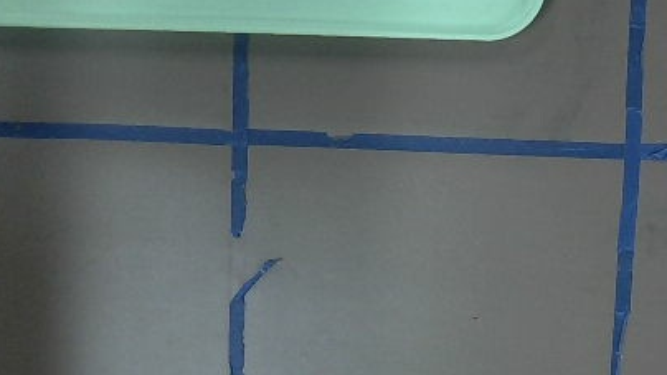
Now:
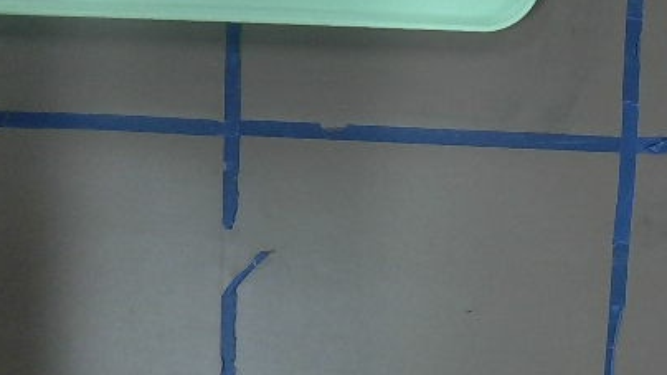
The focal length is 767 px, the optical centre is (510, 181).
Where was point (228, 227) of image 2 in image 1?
[236, 235]
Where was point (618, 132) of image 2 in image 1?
[622, 139]
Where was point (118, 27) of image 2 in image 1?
[127, 38]
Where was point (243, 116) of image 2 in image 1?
[251, 125]
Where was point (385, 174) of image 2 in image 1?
[391, 182]
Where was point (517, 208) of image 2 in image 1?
[522, 215]
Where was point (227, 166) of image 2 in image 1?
[235, 175]
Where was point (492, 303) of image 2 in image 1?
[498, 309]
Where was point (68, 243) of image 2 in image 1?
[78, 252]
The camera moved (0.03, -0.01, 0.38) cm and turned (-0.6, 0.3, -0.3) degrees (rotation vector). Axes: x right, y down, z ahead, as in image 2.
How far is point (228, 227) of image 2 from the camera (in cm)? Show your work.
Match in image 1: (236, 235)
Lens distortion: small
Without the rotation = (236, 235) rotated by (0.6, -0.3, 0.3) degrees = (231, 226)
Shift in x = 231 − 228 = 3 px, too small to triangulate
Depth ≈ 47.4 cm
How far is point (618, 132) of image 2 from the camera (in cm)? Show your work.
Match in image 1: (622, 139)
Lens distortion: small
Without the rotation = (622, 139) rotated by (0.6, -0.3, 0.3) degrees = (618, 132)
Shift in x = 618 − 618 = 0 px, too small to triangulate
Depth ≈ 46.6 cm
